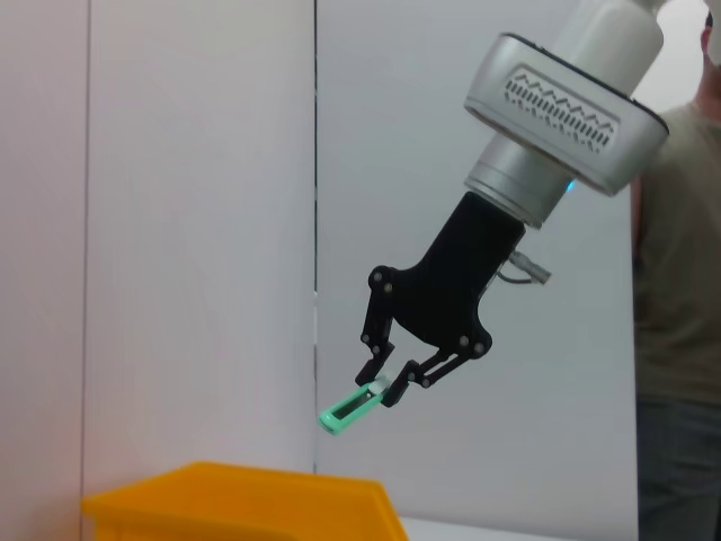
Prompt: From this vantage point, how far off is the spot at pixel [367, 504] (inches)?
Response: 21.6 inches

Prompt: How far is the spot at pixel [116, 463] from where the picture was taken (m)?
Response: 0.601 metres

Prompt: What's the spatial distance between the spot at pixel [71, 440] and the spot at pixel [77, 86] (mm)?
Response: 288 millimetres

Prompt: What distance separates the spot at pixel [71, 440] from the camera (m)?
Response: 0.558 metres

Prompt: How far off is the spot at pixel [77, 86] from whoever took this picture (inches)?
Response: 22.4 inches

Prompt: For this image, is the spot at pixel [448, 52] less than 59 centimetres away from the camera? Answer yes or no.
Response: No

